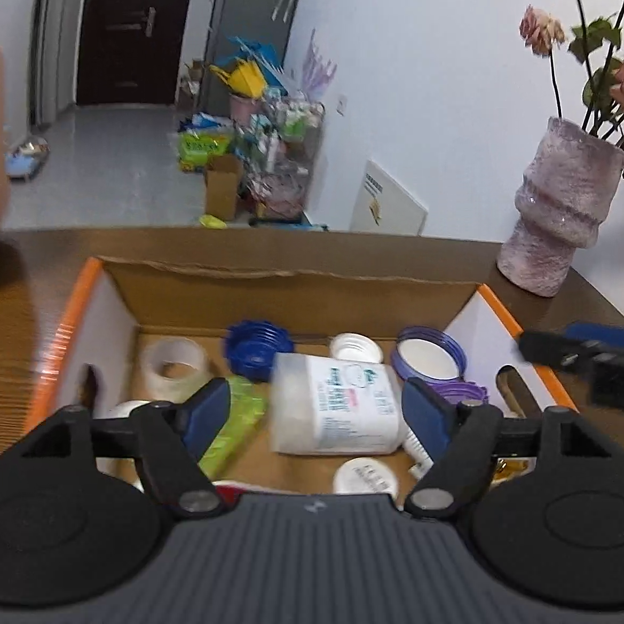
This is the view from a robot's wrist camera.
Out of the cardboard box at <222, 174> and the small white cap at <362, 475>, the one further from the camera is the cardboard box.
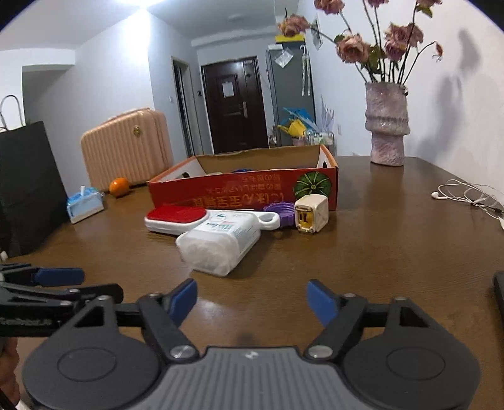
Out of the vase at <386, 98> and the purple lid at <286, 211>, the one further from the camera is the vase.
